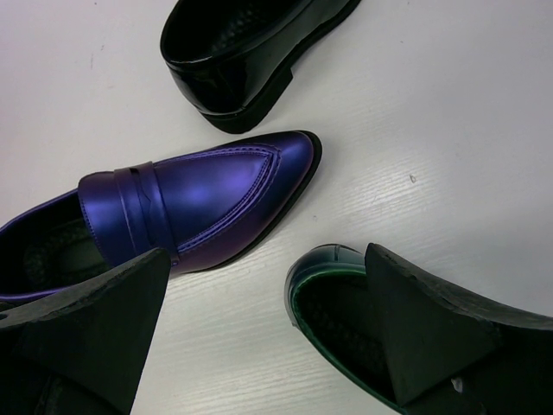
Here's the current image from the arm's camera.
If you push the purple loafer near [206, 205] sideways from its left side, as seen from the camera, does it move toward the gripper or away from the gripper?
Toward the gripper

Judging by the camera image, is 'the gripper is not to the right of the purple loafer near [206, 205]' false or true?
False

